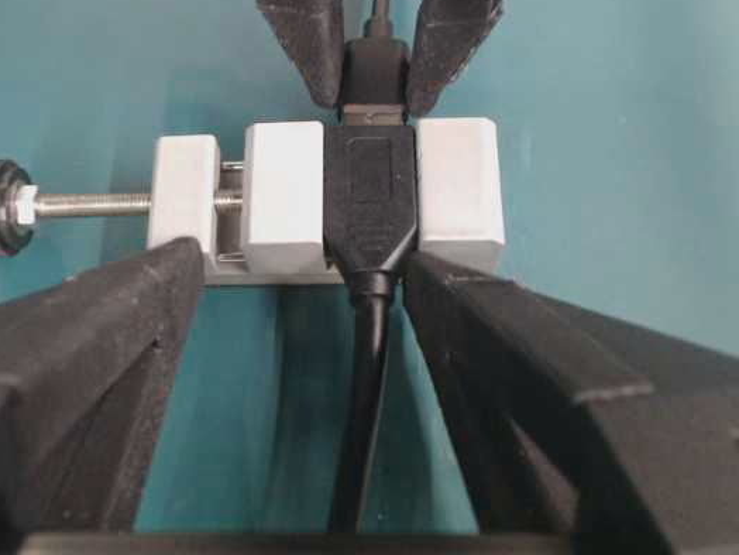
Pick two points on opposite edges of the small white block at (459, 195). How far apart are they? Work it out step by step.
Actual span ≈ 1.5 cm
Endpoints: (419, 196), (501, 194)
Span in pixels = √((501 − 419)² + (196 − 194)²) = 82 px
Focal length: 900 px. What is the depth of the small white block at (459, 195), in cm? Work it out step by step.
Distance = focal length × actual span / span in pixels = 900 × 1.5 / 82 = 16.5 cm
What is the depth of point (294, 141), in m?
0.172
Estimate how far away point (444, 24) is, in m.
0.138
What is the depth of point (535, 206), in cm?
18.4
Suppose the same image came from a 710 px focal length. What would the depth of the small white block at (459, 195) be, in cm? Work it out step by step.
Distance = focal length × actual span / span in pixels = 710 × 1.5 / 82 = 13.0 cm
